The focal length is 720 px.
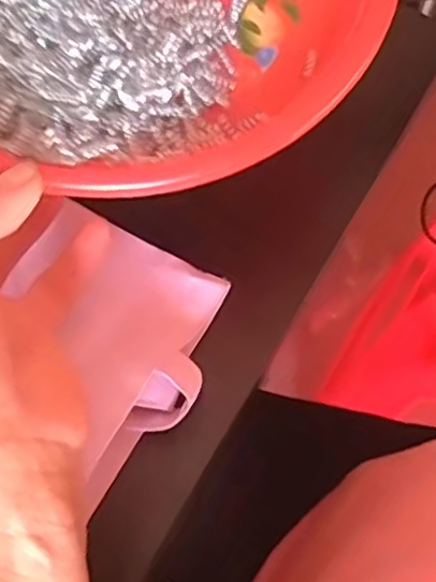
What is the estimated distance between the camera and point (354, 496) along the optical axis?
372mm

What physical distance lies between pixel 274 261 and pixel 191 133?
1.029ft

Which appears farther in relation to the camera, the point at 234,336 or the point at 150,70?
the point at 234,336

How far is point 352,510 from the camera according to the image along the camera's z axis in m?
0.361

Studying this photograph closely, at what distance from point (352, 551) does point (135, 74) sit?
0.231 meters

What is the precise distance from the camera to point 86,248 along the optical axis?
29.8 cm

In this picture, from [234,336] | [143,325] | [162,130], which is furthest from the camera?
[234,336]

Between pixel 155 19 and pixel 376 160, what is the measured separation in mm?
298

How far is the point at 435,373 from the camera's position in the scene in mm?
657

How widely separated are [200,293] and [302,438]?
26.6 centimetres

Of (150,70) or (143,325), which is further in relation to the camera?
(143,325)

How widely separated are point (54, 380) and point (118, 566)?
0.333 meters

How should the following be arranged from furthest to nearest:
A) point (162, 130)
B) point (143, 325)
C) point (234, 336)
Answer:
1. point (234, 336)
2. point (143, 325)
3. point (162, 130)

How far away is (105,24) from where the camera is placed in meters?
0.297

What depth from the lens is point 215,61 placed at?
0.986 feet

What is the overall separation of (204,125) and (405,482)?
7.08 inches

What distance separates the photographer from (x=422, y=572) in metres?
0.276

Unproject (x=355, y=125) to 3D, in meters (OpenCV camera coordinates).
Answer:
(0.103, -0.124, 0.540)

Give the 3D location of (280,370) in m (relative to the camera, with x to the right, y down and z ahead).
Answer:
(0.096, 0.123, 1.120)

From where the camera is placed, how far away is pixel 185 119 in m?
0.290

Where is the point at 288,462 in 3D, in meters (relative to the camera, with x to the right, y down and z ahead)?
(0.054, 0.133, 0.567)

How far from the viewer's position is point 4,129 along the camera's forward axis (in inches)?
10.80
